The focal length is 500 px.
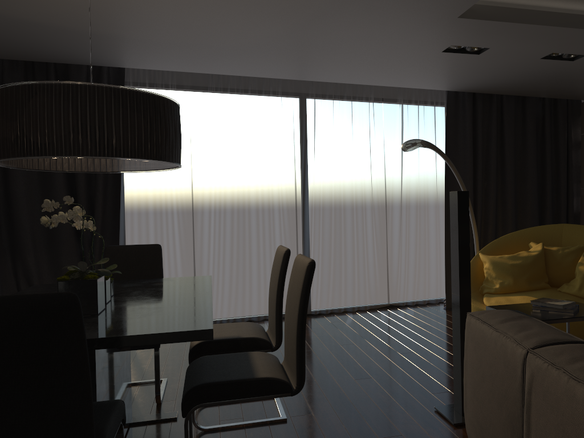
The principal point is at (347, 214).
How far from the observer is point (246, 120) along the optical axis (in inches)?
212

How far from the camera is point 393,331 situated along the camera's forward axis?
484 centimetres

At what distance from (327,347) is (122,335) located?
9.01ft

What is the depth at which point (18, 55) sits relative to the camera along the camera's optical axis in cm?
412

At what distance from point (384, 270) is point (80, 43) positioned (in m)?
3.79

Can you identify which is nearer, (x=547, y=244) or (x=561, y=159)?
(x=547, y=244)

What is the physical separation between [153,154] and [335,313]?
381cm

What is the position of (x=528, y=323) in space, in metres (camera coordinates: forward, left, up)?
(2.15, -0.78, -0.47)

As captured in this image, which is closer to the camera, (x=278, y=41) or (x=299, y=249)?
(x=278, y=41)

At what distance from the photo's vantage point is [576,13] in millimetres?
3899

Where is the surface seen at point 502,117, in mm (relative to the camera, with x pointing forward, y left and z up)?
(6098, -1892, 1177)

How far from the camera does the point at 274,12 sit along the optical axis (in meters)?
3.33

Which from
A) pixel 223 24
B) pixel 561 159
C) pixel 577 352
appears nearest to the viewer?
pixel 577 352

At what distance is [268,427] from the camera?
8.98 ft

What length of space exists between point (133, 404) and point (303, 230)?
9.24 feet

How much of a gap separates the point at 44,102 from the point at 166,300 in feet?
3.32

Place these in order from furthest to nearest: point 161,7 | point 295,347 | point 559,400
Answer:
point 161,7 → point 295,347 → point 559,400

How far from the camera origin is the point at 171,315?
2.06m

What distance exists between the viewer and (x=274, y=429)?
2.71 meters

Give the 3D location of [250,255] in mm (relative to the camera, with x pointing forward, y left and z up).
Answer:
(5404, 1046, -450)

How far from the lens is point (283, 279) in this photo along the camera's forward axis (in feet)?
9.26

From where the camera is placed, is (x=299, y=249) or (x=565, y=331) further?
(x=299, y=249)

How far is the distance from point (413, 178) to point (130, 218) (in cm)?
318
